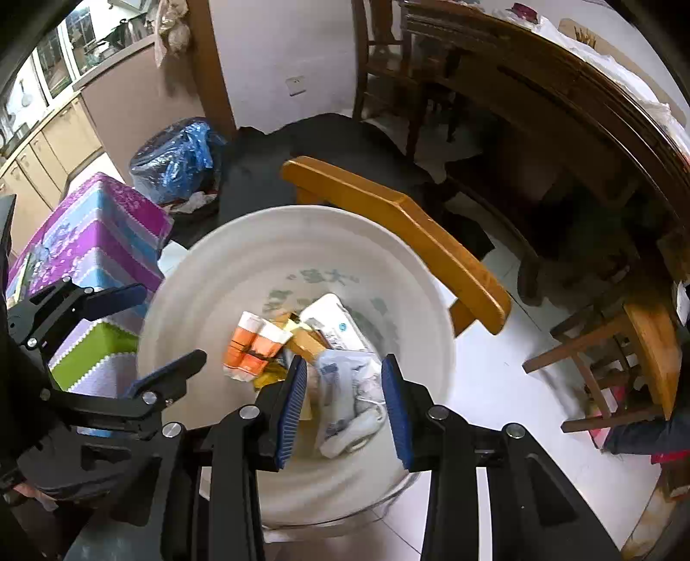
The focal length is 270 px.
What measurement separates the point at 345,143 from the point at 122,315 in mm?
968

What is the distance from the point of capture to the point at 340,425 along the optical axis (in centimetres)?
31.1

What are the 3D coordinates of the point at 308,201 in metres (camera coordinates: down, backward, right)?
(-0.115, -0.315, -0.046)

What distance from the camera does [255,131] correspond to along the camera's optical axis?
993 millimetres

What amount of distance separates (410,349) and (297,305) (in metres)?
0.187

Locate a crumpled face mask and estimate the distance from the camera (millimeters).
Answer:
[345, 389], 315 millimeters

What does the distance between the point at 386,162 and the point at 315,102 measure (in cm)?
61.0

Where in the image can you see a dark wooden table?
[560, 111]

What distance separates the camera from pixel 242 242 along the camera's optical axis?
24.8 centimetres

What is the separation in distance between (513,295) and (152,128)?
174.0 cm

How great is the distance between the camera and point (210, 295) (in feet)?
0.854

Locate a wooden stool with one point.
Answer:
[625, 358]

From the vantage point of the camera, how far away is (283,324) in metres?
0.385

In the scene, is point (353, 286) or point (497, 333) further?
point (353, 286)

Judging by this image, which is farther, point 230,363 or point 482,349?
point 482,349

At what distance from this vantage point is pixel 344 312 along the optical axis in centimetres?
35.8

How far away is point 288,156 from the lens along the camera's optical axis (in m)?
0.826

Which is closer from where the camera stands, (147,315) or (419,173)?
(147,315)

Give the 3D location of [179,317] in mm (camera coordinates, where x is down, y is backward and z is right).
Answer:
(23, -222, -160)

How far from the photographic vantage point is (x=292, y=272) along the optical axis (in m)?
0.322
